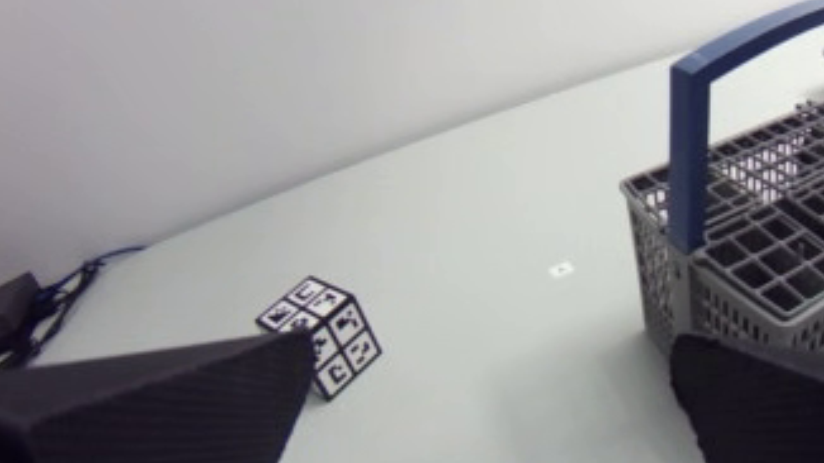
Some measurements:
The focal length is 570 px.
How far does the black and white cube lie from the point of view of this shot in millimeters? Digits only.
402
